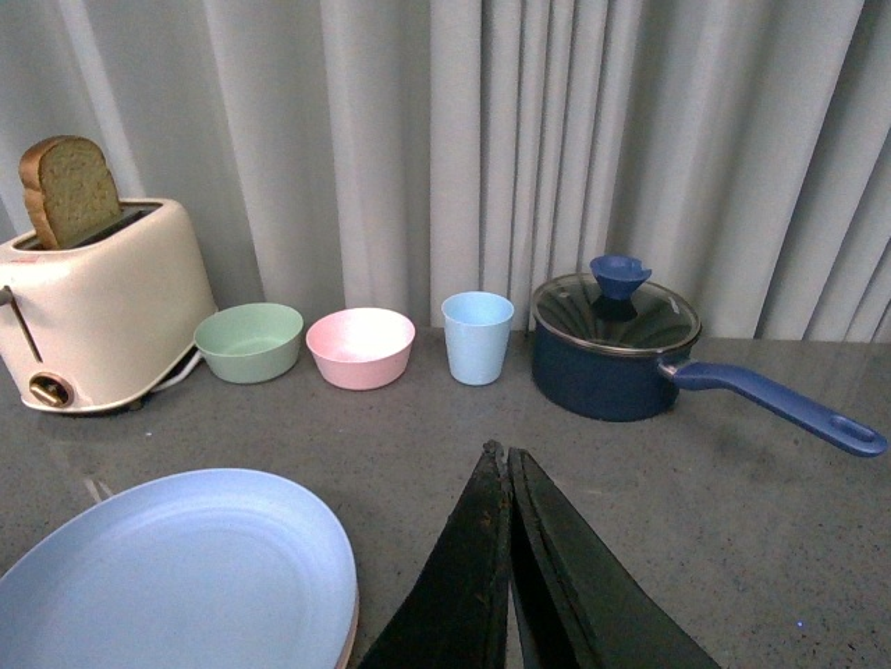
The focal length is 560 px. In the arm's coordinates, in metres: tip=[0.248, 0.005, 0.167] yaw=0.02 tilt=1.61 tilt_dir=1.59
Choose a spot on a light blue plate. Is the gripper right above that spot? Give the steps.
Light blue plate: at (209, 567)
Spot straight below the gripper: below the picture
Offset right in the picture ~ -0.177 m
Offset up in the picture ~ 0.186 m
Picture right, in the arm's axes = (cos(yaw), sin(yaw)) = (cos(0.02), sin(0.02)) = (1.000, 0.020)
Picture up, in the arm's axes = (-sin(yaw), cos(yaw)) = (-0.020, 1.000)
Move = offset right * picture right + offset up * picture up = -0.177 * (1.000, 0.020) + 0.186 * (-0.020, 1.000) = (-0.181, 0.182) m
New position = tip + move = (0.248, 0.005) + (-0.181, 0.182) = (0.067, 0.187) m
Length of the move = sqrt((-0.181)**2 + 0.182**2) = 0.257 m
Lined up (within 0.02 m)? 0.257 >= 0.02, so no
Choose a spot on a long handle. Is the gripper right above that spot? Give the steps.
Long handle: at (691, 375)
Spot straight below the gripper: below the picture
Offset right in the picture ~ 0.202 m
Offset up in the picture ~ 0.339 m
Picture right, in the arm's axes = (cos(yaw), sin(yaw)) = (cos(0.02), sin(0.02)) = (1.000, 0.020)
Picture up, in the arm's axes = (-sin(yaw), cos(yaw)) = (-0.020, 1.000)
Move = offset right * picture right + offset up * picture up = 0.202 * (1.000, 0.020) + 0.339 * (-0.020, 1.000) = (0.195, 0.343) m
New position = tip + move = (0.248, 0.005) + (0.195, 0.343) = (0.443, 0.348) m
Length of the move = sqrt(0.195**2 + 0.343**2) = 0.395 m
Lined up (within 0.02 m)? 0.395 >= 0.02, so no
